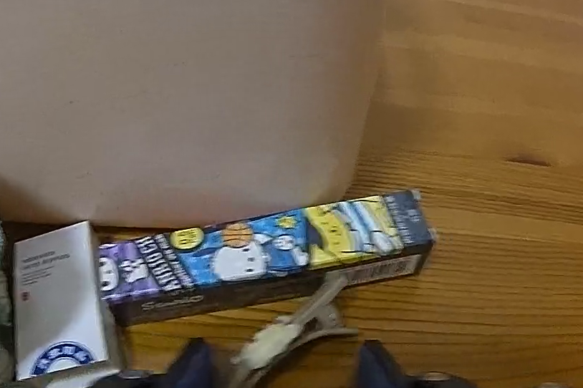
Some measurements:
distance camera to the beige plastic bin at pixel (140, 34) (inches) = 4.9
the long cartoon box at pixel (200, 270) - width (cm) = 2.8
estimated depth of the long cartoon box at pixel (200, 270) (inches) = 6.5
